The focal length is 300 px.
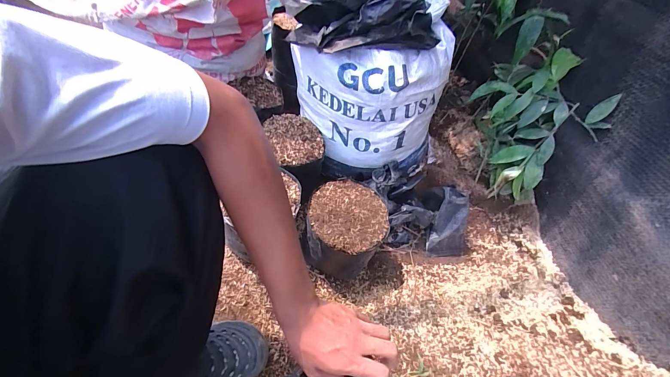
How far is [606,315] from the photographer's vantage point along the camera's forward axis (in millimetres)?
654

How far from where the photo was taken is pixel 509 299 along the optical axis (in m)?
0.64

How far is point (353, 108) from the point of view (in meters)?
0.66

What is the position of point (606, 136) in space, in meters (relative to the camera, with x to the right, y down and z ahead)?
(0.588, -0.112, 0.649)

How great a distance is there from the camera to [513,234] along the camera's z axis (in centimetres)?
81.6

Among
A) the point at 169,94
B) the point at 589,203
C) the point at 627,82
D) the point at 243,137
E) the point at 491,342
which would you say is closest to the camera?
the point at 169,94

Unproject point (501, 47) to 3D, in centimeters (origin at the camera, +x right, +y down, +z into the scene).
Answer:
(60.8, -51.6, 109.2)

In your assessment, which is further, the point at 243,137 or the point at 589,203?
the point at 589,203

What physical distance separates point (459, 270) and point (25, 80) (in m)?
0.78

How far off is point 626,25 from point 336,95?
2.016ft

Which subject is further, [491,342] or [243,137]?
[491,342]

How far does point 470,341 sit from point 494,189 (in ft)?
1.40

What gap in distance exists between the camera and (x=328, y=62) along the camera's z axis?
63.6 cm

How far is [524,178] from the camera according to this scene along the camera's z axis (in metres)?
0.71

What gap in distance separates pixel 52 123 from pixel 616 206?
2.931 ft

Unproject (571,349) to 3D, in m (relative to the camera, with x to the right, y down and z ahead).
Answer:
(0.446, 0.304, 0.565)

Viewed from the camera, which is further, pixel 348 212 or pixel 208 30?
pixel 208 30

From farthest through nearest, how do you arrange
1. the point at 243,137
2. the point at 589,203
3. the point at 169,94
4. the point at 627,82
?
1. the point at 589,203
2. the point at 627,82
3. the point at 243,137
4. the point at 169,94

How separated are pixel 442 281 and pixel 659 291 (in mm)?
385

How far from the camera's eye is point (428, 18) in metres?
0.65

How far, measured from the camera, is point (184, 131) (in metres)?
0.24

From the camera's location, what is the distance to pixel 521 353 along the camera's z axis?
1.754 ft

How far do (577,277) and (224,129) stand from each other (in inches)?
33.77
